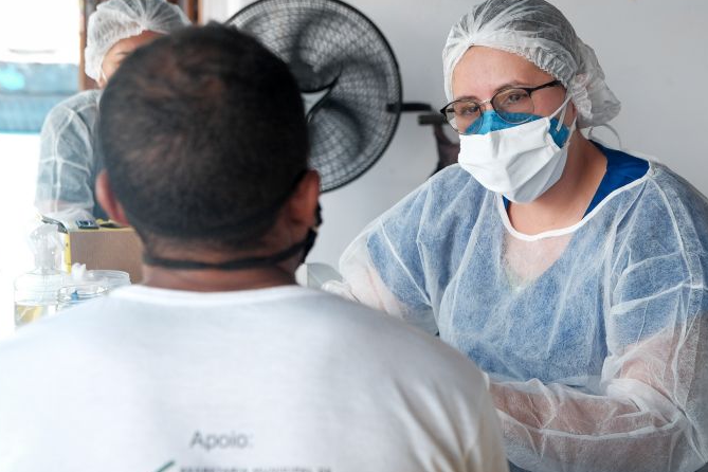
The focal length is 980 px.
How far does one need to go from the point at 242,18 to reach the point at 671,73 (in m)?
1.43

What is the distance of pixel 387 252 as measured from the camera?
188cm

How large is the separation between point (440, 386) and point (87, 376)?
290 mm

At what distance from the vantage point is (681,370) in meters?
1.39

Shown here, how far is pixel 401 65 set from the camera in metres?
3.22

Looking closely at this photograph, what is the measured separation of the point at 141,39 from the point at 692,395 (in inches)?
66.7

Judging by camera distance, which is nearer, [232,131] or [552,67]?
[232,131]

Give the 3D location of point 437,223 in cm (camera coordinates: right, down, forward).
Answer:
(16, -2, 182)

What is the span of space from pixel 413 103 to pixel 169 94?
243 centimetres

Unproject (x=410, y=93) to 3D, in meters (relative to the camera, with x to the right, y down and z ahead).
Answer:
(0.19, -0.47, 3.25)

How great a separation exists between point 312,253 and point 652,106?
48.7 inches

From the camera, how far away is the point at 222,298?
82 cm

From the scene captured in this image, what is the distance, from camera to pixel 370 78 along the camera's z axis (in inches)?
115

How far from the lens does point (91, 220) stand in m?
2.02

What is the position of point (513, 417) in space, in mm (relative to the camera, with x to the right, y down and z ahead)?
(226, 257, 1387)

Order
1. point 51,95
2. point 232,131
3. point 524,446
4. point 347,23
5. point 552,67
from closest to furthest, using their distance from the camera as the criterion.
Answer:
1. point 232,131
2. point 524,446
3. point 552,67
4. point 347,23
5. point 51,95

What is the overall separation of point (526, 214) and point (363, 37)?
1.29m

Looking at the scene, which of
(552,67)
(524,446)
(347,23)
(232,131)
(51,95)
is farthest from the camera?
(51,95)

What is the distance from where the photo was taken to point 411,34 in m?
3.19

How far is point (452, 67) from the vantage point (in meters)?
1.79

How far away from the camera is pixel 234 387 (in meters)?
0.79

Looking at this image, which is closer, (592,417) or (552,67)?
(592,417)

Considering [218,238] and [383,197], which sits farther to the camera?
[383,197]
